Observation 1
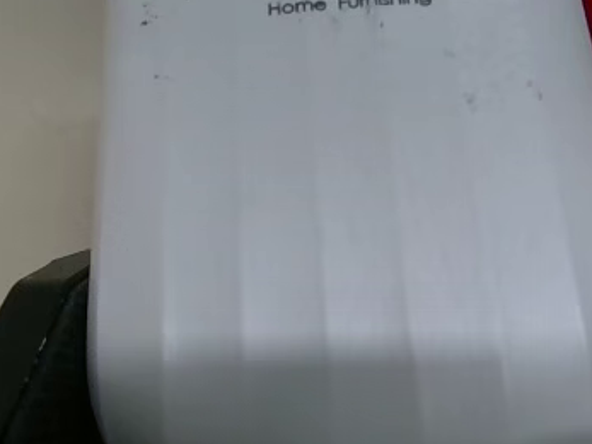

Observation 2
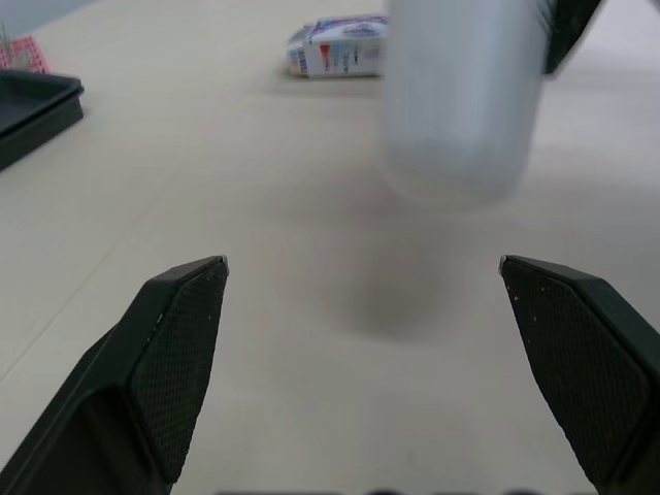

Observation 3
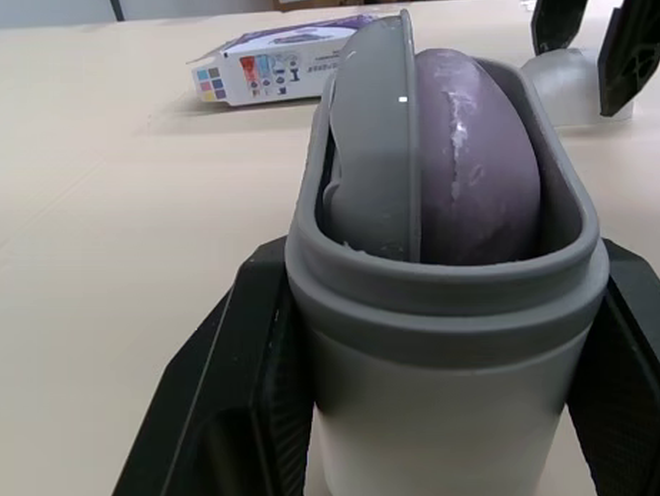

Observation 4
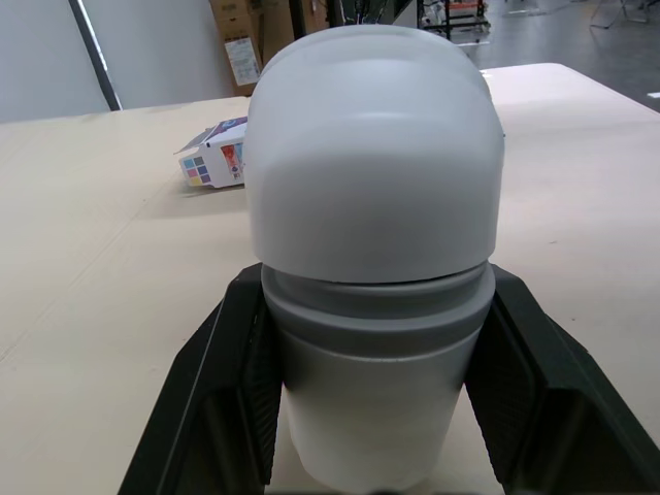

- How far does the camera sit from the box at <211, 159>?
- 0.292 m
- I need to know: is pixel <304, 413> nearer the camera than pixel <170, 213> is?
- yes
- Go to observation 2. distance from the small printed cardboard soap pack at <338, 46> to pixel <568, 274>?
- 0.349 m
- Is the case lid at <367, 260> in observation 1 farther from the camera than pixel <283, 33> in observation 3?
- no
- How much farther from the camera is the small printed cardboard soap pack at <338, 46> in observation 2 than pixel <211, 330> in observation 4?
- 0.302 m
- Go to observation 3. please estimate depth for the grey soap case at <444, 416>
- 0.070 m
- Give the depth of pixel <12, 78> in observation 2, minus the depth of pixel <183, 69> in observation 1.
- 0.307 m
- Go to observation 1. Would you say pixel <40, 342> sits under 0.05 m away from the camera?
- no
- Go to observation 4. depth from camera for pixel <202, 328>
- 0.067 m
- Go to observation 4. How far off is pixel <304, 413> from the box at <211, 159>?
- 0.244 m
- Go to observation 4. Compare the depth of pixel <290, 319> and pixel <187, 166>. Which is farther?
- pixel <187, 166>
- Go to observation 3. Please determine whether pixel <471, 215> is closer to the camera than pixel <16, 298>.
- yes
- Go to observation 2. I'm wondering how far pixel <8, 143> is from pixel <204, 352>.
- 0.361 m
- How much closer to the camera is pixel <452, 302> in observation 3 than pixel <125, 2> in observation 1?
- 0.020 m
